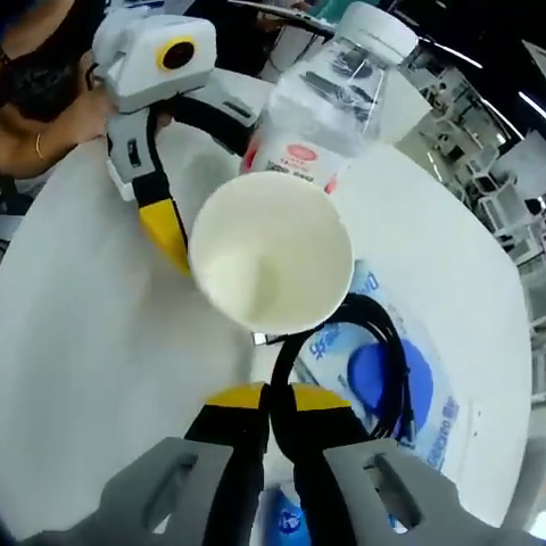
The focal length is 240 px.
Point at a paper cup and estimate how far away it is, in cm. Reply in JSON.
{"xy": [282, 253], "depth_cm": 11.4}
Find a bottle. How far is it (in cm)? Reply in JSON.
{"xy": [321, 114], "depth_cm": 7.9}
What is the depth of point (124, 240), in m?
0.158
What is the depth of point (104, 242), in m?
0.151
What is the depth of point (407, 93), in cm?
112.7
